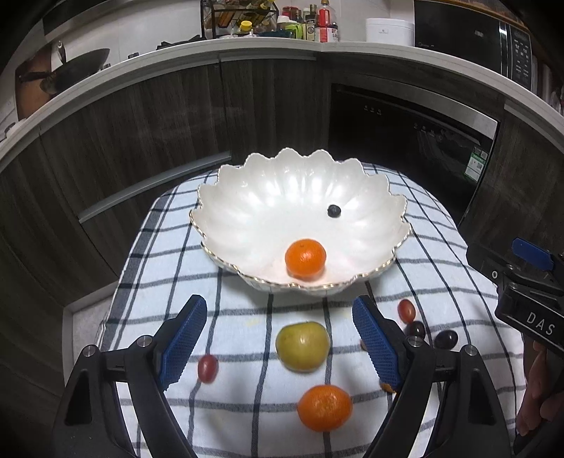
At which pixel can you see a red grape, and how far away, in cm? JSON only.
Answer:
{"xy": [208, 368], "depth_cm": 17.0}

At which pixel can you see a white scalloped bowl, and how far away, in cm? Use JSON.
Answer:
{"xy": [247, 197], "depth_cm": 35.0}

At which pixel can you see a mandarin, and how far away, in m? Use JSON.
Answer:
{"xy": [305, 259], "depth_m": 0.229}

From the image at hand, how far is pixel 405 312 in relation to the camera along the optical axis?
204 millimetres

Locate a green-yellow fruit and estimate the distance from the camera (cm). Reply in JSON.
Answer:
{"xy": [302, 346], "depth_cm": 16.0}

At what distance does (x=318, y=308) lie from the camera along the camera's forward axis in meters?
0.230

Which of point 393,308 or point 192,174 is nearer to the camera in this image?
point 393,308

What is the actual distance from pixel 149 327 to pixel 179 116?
1.902 feet

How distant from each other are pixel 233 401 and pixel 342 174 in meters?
0.362

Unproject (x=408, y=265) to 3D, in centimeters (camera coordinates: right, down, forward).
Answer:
(18.0, 3.6, 26.4)

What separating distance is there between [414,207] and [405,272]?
0.166 meters

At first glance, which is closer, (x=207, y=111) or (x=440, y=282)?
(x=440, y=282)

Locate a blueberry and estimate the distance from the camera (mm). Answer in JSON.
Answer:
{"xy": [333, 210], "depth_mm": 324}

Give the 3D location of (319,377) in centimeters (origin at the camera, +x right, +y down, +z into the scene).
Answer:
(3.7, 13.1, 17.4)

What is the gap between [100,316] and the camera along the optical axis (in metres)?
0.680

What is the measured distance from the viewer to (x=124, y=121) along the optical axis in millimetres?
427

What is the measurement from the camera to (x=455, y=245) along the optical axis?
276mm

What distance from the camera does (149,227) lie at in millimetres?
324

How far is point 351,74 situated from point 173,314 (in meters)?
0.811

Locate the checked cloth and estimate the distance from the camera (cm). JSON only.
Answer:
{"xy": [441, 254], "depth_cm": 26.9}

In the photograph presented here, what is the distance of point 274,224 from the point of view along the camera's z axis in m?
0.324

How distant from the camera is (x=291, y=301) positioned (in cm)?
23.9

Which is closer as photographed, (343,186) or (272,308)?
(272,308)
